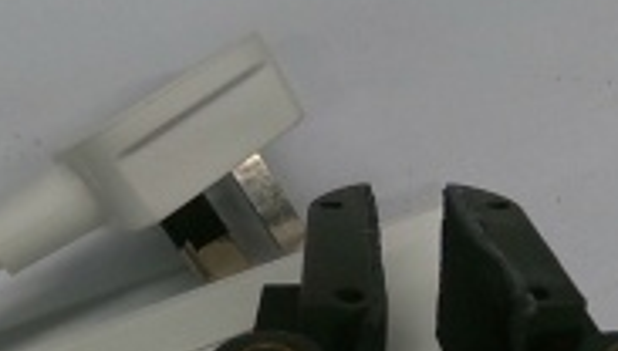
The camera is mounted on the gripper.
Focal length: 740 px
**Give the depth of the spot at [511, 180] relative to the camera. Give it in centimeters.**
~15.4 centimeters.

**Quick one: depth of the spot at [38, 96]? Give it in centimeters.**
~14.6 centimeters.

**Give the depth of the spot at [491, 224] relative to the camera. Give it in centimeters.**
~9.0 centimeters.

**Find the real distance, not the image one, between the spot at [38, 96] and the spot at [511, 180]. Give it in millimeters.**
~96 millimeters.

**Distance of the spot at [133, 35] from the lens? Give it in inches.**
~6.0 inches.

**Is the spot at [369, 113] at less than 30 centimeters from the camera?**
Yes.

